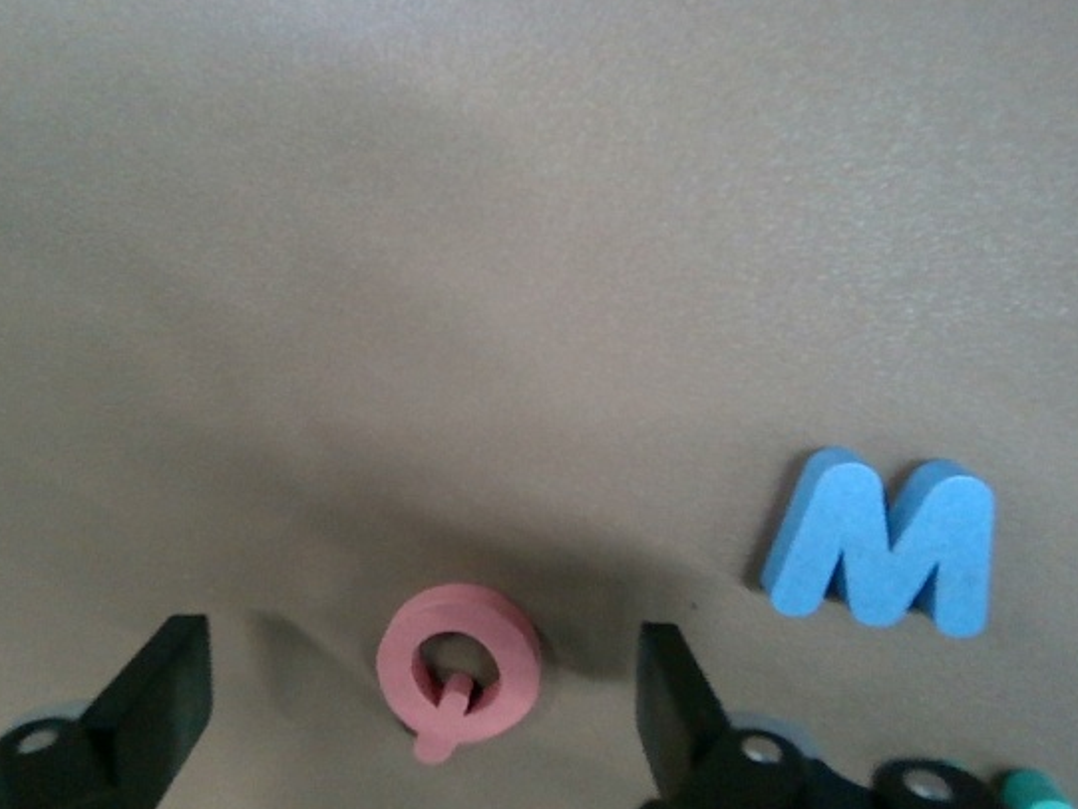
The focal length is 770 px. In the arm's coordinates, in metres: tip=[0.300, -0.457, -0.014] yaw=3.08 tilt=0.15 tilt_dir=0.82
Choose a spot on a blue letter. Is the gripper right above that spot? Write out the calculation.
Blue letter: at (919, 553)
Where the gripper would land: (425, 663)
Error right in the picture ≈ 0.092 m
Error up in the picture ≈ 0.033 m
Picture right, in the arm's axes = (cos(yaw), sin(yaw)) = (cos(3.08), sin(3.08)) = (-0.998, 0.062)
Picture up, in the arm's axes = (-sin(yaw), cos(yaw)) = (-0.062, -0.998)
Move = error right * picture right + error up * picture up = 0.092 * (-0.998, 0.062) + 0.033 * (-0.062, -0.998) = (-0.094, -0.027) m
Target = tip + move = (0.300, -0.457) + (-0.094, -0.027) = (0.206, -0.484) m
Length of the move = sqrt((-0.094)^2 + (-0.027)^2) = 0.098 m
Lined up (within 0.02 m)? 0.098 >= 0.02, so no
